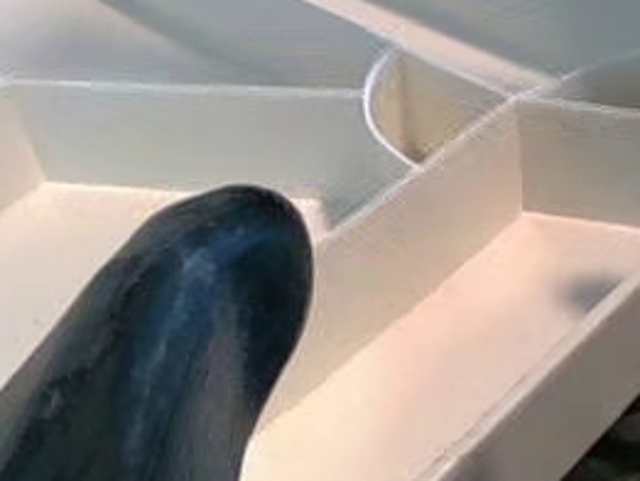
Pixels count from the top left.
Check which of point (136, 303) and point (499, 322) is farther from the camera.

point (499, 322)

Is point (28, 386) located more distant from the camera compared to point (638, 69)? Write 1 for yes and 0 for no.

0

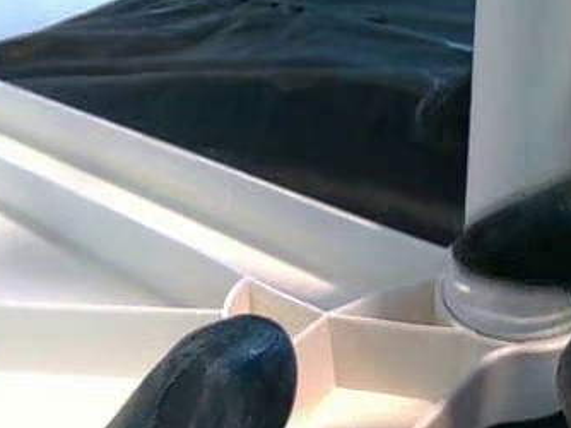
Check which of point (551, 26) and point (361, 387) is farther from the camera.

point (361, 387)

Is point (358, 31) located more distant from the camera compared to point (484, 137)? Write 1 for yes and 0 for no.

1

